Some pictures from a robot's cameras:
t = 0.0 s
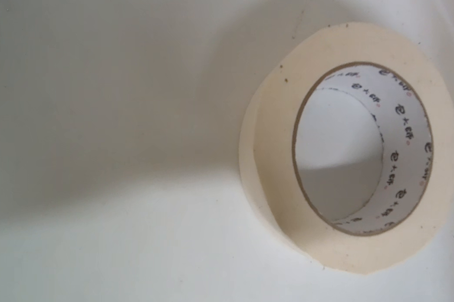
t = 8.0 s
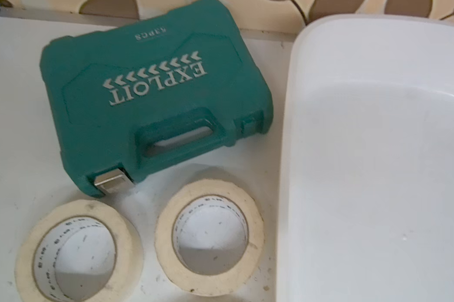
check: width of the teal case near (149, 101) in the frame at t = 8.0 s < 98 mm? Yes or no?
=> no
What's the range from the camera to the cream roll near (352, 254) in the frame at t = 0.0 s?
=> approx. 143 mm
